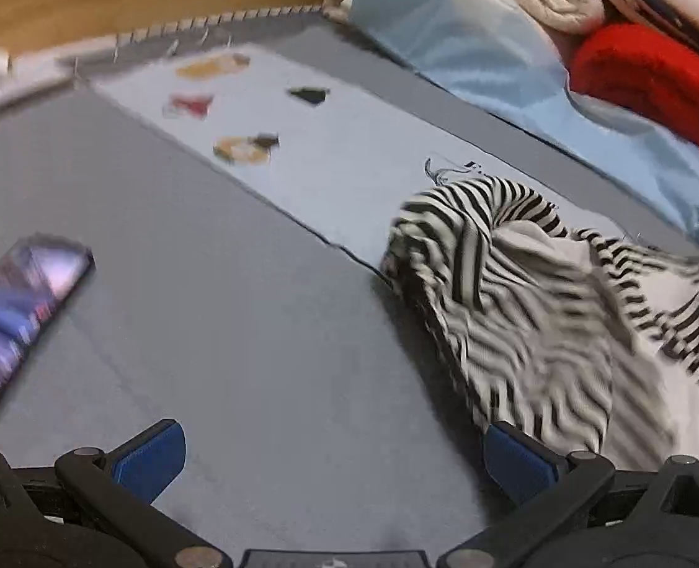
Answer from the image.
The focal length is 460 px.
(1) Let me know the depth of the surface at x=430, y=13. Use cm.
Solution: 73.8 cm or so.
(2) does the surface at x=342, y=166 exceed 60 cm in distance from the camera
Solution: no
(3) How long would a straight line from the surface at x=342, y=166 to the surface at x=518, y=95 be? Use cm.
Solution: Best guess: 44.5 cm.
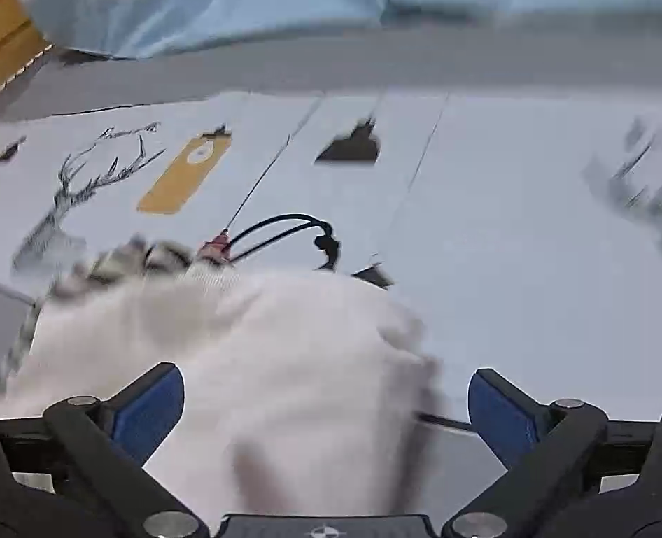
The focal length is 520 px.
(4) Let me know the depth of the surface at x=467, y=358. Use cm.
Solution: 29.1 cm or so.
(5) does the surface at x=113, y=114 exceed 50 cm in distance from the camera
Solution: yes
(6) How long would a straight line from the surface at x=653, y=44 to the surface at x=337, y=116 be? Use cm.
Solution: Best guess: 35.7 cm.
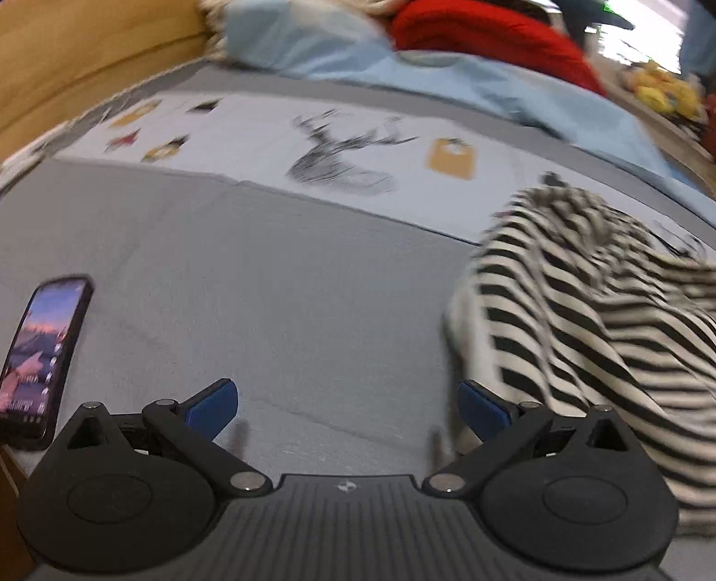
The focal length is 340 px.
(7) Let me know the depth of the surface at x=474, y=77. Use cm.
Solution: 64.0 cm or so.
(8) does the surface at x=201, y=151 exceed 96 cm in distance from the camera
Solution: no
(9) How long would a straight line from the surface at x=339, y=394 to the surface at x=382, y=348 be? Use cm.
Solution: Best guess: 4.6 cm.
